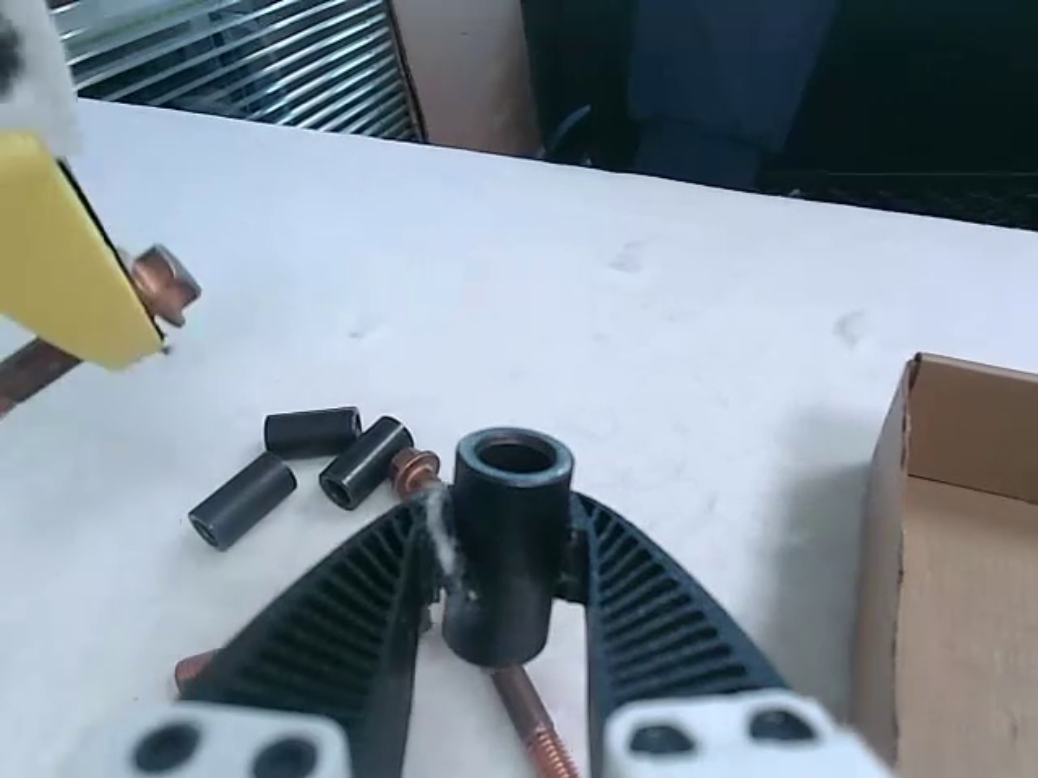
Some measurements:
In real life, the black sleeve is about 42 millimeters long.
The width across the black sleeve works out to 23 millimeters.
